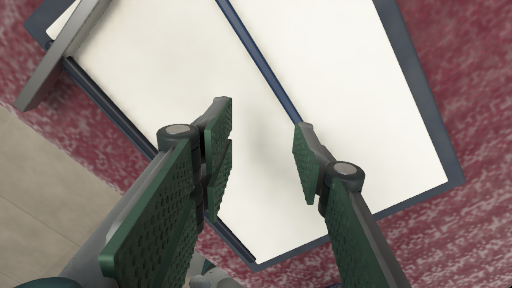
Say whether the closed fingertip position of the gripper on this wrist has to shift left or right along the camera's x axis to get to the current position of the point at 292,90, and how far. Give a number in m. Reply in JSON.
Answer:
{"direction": "right", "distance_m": 0.031}

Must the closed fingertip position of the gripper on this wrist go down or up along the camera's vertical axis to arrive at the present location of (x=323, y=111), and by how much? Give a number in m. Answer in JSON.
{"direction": "up", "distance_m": 0.036}

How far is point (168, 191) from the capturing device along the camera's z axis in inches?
3.37

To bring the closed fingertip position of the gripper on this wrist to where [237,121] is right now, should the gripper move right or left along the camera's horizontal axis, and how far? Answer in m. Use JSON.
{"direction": "left", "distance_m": 0.024}

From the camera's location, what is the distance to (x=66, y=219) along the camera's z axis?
1347 mm

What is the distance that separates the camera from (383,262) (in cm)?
7.6

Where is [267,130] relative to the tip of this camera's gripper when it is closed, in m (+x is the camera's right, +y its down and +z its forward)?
(0.008, -0.018, 0.087)

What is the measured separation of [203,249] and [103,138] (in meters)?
0.203

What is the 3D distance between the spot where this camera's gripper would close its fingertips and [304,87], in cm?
9.8

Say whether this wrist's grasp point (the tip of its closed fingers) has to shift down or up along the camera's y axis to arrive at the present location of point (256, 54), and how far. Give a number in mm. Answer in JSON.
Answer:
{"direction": "up", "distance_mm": 85}

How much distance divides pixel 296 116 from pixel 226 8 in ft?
0.379

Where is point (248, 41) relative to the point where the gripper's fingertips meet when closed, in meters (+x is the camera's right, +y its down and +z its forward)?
(-0.011, -0.095, 0.045)

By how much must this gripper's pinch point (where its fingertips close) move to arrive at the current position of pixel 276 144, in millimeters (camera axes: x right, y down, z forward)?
(18, -3, 93)

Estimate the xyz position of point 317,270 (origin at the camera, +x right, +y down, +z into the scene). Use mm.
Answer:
(92, 190, 371)

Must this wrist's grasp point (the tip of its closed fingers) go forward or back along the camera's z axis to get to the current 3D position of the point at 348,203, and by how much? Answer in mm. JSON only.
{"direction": "back", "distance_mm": 74}

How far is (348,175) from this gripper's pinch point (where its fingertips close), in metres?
0.070

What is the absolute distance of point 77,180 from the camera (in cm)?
123.6

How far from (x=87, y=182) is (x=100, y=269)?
1.439 metres

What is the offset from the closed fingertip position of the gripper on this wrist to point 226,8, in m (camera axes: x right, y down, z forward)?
(-0.030, -0.119, 0.035)

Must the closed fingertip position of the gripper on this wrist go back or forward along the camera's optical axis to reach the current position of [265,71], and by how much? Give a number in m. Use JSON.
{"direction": "forward", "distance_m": 0.055}
